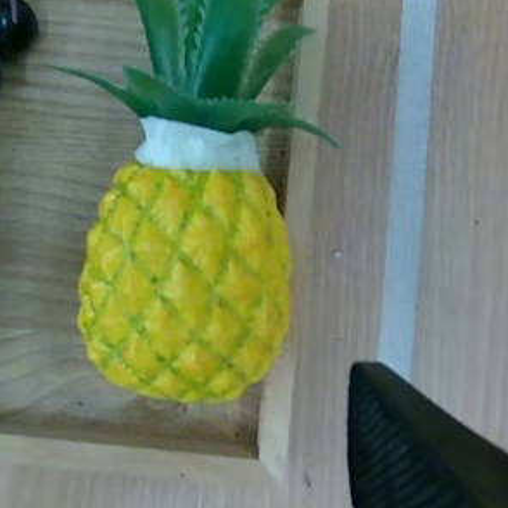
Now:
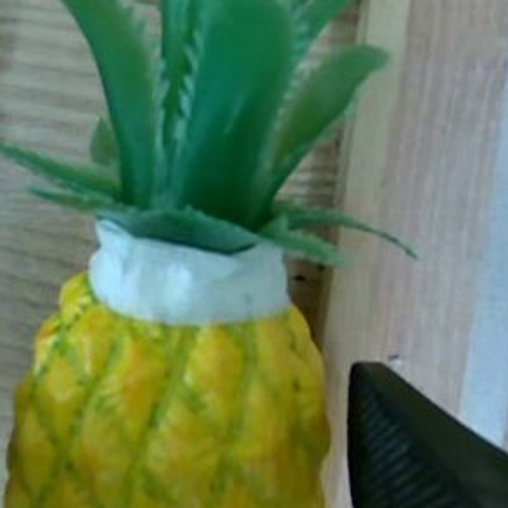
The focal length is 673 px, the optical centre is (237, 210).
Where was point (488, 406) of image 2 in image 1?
[403, 285]
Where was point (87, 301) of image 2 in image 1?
[136, 168]
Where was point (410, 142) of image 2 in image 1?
[337, 103]
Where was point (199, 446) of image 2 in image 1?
[212, 236]
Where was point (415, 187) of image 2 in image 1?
[342, 133]
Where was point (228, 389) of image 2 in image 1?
[228, 206]
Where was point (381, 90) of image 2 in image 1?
[313, 57]
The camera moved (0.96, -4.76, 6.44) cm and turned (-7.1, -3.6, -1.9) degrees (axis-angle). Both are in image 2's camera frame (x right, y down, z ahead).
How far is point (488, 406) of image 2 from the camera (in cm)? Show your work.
In image 1: (403, 285)
Lens distortion: small
Corrected for the turn = (403, 285) rotated by (7.1, 3.6, 1.9) degrees = (446, 208)
Disparity in y = 208 − 406 = -198 px
Pixels from centre = 208 − 210 = -2 px
Depth = (focal length × move down − pixels from centre × move ahead) ÷ disparity = (673 × (-4.76) − (-2) × 6.44) ÷ (-198) = (-3203.48 − (-12.88)) ÷ (-198) = -3190.6 ÷ (-198) = 16.1 cm
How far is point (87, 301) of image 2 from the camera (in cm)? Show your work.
In image 1: (136, 168)
Lens distortion: small
Corrected for the turn = (136, 168) rotated by (7.1, 3.6, 1.9) degrees = (181, 81)
Disparity in y = 81 − 301 = -220 px
Pixels from centre = 81 − 210 = -129 px
Depth = (focal length × move down − pixels from centre × move ahead) ÷ disparity = (673 × (-4.76) − (-129) × 6.44) ÷ (-220) = (-3203.48 − (-830.76)) ÷ (-220) = -2372.72 ÷ (-220) = 10.8 cm
